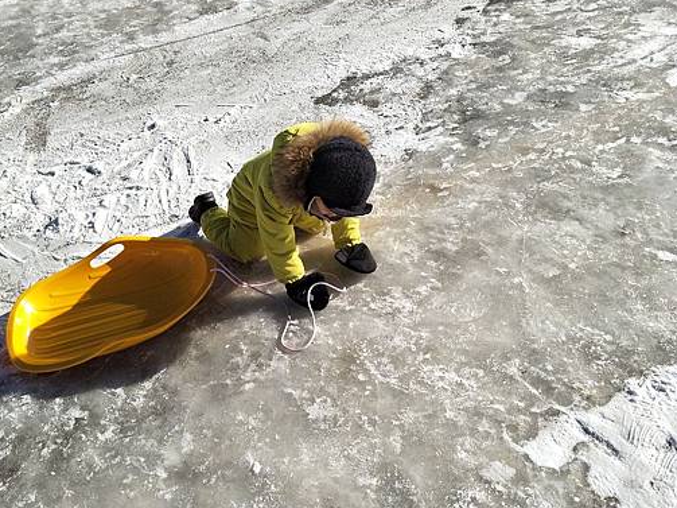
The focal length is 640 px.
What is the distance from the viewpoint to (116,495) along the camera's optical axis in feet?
5.91

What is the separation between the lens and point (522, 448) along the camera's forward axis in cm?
182

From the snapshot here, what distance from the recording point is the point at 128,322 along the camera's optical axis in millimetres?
2278

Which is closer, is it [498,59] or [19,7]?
[498,59]

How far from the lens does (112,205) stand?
2.81 metres

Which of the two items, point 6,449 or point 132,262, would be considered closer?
point 6,449

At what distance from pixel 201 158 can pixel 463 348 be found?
1609 mm

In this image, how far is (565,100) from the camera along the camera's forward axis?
3.11 metres

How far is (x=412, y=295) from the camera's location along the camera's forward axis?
228 centimetres

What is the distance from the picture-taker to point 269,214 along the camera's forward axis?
2092 millimetres

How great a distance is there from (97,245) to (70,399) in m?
0.78

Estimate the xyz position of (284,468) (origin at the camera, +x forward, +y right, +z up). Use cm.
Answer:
(182, -15, -61)

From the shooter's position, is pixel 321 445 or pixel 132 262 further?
pixel 132 262

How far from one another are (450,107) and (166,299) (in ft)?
5.57

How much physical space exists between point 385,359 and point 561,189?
3.66 feet

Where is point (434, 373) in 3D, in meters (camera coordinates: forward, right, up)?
(2.03, 0.30, -0.38)

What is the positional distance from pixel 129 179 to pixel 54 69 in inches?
52.0

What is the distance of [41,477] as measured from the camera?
186 centimetres

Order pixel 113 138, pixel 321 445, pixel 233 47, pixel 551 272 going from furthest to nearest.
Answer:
pixel 233 47 > pixel 113 138 > pixel 551 272 > pixel 321 445

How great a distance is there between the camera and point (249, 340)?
2.19 m

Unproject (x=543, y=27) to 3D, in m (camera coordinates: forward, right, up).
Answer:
(3.65, 1.15, 1.27)

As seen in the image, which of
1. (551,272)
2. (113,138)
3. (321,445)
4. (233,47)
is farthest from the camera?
(233,47)

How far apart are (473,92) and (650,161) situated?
3.01ft
